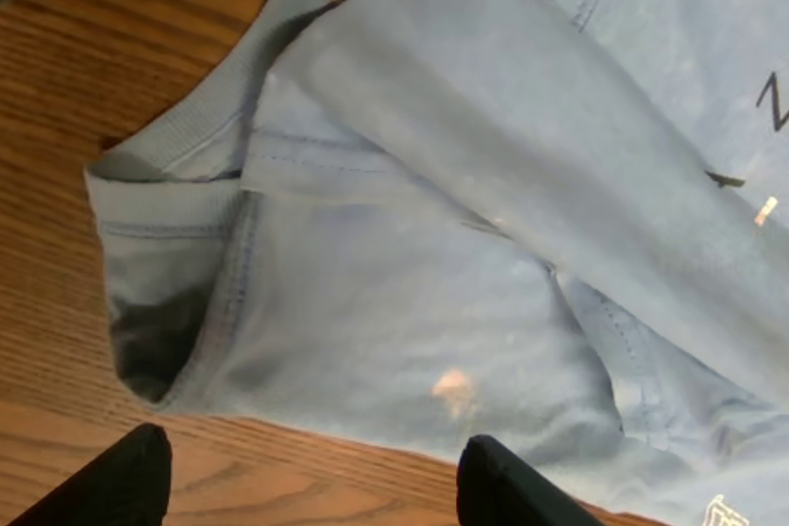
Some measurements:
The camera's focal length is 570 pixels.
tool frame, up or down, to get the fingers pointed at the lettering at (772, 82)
up
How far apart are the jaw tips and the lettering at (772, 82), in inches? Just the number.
6.6
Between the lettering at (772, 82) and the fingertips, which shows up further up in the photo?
the lettering at (772, 82)
